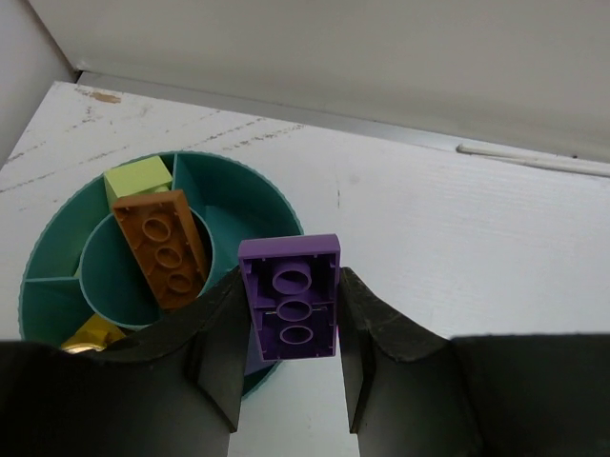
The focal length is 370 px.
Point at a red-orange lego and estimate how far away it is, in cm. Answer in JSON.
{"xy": [155, 221], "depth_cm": 17.1}
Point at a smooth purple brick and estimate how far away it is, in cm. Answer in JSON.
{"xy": [289, 271], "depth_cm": 13.7}
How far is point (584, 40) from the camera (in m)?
0.26
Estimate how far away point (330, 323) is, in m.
0.15
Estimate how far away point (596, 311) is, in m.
0.28
